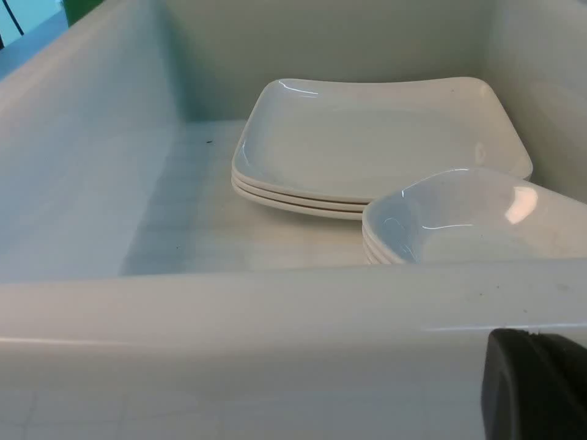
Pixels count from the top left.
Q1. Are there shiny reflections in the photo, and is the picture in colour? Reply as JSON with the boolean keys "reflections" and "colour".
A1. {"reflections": true, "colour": true}

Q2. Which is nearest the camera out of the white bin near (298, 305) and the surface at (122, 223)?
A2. the white bin near (298, 305)

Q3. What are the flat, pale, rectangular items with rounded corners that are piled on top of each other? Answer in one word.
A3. Plates

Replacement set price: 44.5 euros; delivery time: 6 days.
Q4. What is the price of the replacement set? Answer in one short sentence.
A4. The replacement set costs 44.5 euros.

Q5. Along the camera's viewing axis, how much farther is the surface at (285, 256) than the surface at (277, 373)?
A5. 24.9 centimeters

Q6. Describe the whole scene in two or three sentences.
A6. The camera looks into a large white container with a glossy rim. Inside, towards the right, are a stack of white rectangular plates and some white rounded dishes stacked in front of them. Part of a black object, probably the gripper, shows at the lower right, and bits of blue and green are visible at the top left.

